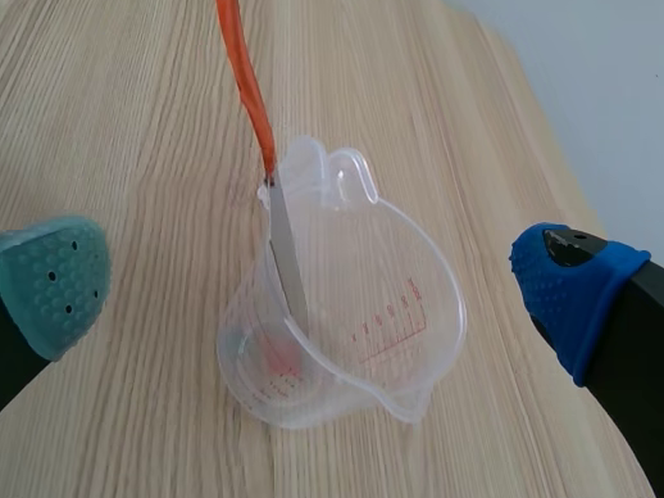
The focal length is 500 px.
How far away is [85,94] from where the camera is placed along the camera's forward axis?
0.290 meters

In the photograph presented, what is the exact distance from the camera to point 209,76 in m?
0.350

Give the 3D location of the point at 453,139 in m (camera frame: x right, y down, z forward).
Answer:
(0.118, -0.107, 0.478)

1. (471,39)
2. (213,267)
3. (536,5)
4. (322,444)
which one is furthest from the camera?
(536,5)

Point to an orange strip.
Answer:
[242,64]

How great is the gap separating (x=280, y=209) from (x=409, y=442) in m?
0.156

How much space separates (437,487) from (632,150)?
2.418 feet

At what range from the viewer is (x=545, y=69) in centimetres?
77.6

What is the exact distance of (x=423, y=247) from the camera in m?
0.231

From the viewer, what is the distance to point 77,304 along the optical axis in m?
0.100

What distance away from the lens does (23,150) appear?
253mm

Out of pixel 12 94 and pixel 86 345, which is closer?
pixel 86 345

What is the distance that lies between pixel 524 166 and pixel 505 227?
12.5 centimetres

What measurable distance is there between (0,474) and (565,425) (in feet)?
1.069

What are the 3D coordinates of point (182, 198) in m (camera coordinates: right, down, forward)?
(-0.084, -0.029, 0.287)

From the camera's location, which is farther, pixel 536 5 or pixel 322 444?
pixel 536 5

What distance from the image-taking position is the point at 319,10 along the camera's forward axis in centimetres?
48.0

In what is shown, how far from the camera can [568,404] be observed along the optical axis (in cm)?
35.8
